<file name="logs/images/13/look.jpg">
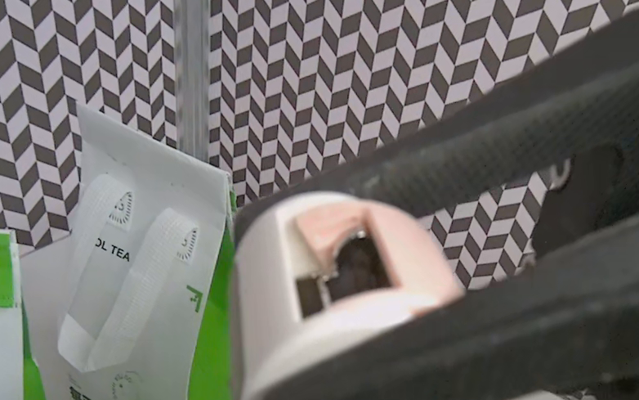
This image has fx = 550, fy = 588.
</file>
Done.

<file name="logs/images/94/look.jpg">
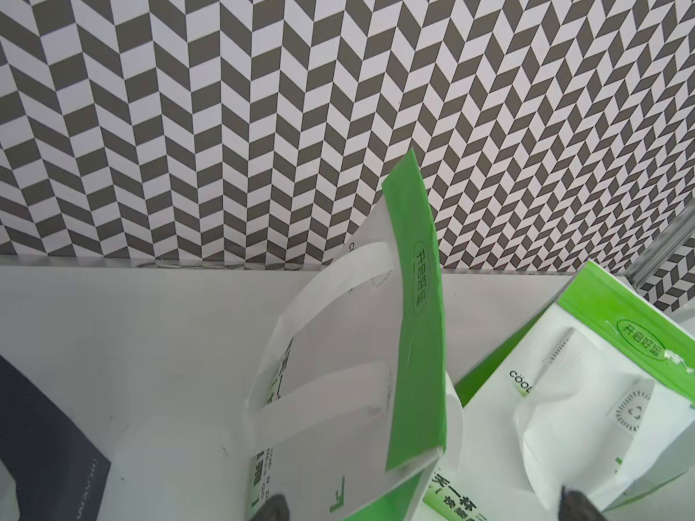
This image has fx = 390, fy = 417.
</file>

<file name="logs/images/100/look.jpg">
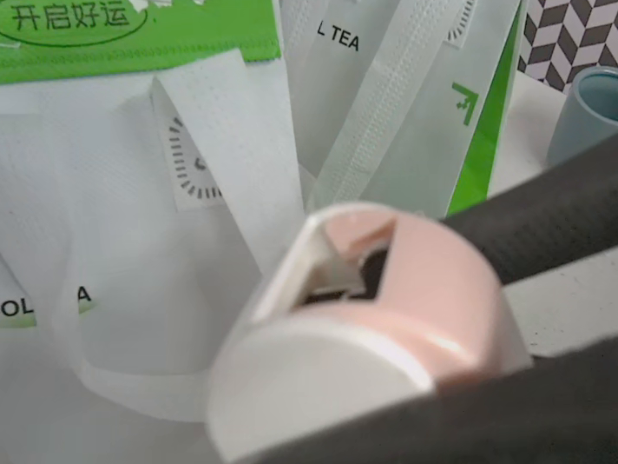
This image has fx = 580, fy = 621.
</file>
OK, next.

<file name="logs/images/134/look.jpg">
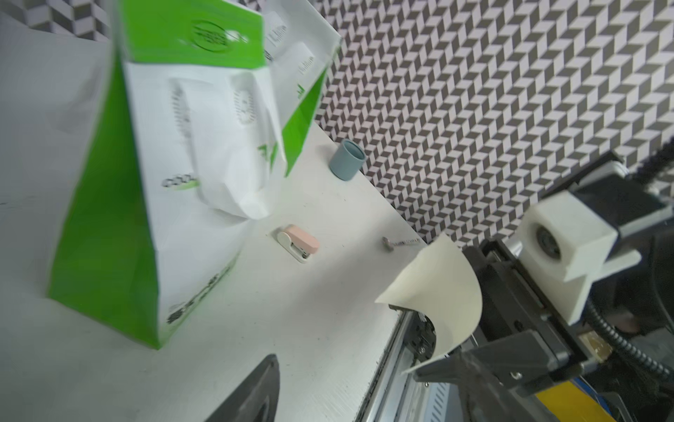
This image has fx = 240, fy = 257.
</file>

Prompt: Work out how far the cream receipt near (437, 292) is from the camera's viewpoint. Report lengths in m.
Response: 0.162

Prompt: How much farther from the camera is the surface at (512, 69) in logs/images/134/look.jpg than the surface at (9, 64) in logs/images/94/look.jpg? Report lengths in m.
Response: 0.169

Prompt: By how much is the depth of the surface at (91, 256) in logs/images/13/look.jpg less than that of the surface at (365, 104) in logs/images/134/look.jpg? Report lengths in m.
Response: 0.308

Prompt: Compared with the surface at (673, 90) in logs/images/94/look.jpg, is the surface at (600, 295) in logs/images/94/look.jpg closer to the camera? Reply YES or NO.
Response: YES

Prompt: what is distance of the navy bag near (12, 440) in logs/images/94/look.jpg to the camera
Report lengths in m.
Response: 0.239

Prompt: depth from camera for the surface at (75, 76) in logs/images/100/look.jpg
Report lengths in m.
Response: 0.174

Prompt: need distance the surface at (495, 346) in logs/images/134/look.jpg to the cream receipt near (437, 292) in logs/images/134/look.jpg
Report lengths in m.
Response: 0.044

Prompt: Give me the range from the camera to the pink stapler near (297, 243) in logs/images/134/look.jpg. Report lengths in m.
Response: 0.394

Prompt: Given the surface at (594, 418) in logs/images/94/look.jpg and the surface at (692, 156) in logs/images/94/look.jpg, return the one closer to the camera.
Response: surface at (594, 418) in logs/images/94/look.jpg

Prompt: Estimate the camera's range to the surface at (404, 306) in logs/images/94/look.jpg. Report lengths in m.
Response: 0.220

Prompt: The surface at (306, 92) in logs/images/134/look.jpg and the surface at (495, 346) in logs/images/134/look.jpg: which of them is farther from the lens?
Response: surface at (306, 92) in logs/images/134/look.jpg

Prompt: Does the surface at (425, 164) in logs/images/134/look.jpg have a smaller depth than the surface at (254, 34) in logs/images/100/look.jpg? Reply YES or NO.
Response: NO

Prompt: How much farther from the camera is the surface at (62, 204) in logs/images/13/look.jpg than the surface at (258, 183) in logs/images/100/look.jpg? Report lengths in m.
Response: 0.528

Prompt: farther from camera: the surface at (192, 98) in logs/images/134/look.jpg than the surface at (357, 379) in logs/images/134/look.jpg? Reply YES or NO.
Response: NO

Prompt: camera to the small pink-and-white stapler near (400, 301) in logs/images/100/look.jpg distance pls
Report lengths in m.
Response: 0.063

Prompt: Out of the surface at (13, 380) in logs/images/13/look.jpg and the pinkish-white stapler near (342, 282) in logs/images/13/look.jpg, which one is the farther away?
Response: surface at (13, 380) in logs/images/13/look.jpg

